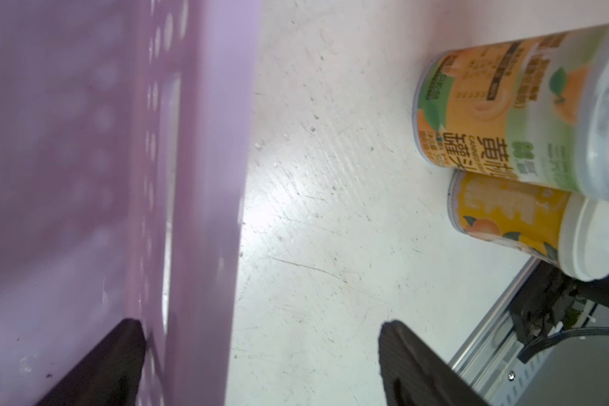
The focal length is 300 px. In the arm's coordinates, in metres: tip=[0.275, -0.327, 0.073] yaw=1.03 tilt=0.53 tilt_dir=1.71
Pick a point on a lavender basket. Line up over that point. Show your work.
Lavender basket: pixel (43, 38)
Spot straight below the gripper: (211, 260)
Gap right in the picture ≈ -0.060 m
Gap up in the picture ≈ 0.091 m
Picture right, in the arm's axes = (cos(yaw), sin(yaw)) = (cos(1.03), sin(1.03)) = (0.515, 0.857)
Picture up, in the arm's axes = (-sin(yaw), cos(yaw)) = (-0.857, 0.515)
Move = gap right × picture right + gap up × picture up = -0.060 × (0.515, 0.857) + 0.091 × (-0.857, 0.515) = (-0.109, -0.005) m
Target = tip + move = (0.275, -0.327) + (-0.109, -0.005) = (0.166, -0.332) m
Distance to move = √((-0.109)² + (-0.005)²) = 0.109 m
Lined up before moving (within 0.02 m)? 0.109 ≥ 0.02, so no
